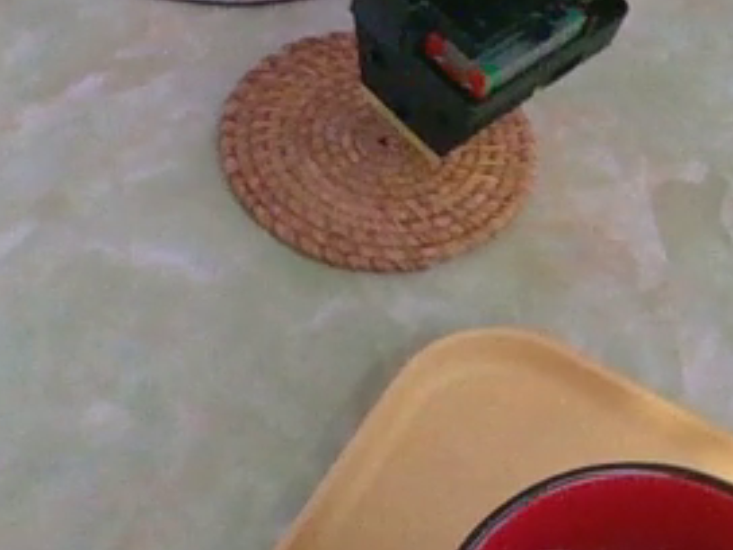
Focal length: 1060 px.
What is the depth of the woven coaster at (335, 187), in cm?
36.5
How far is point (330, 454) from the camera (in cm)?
29.9
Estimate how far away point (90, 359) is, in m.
0.307
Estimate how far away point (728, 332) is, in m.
0.338
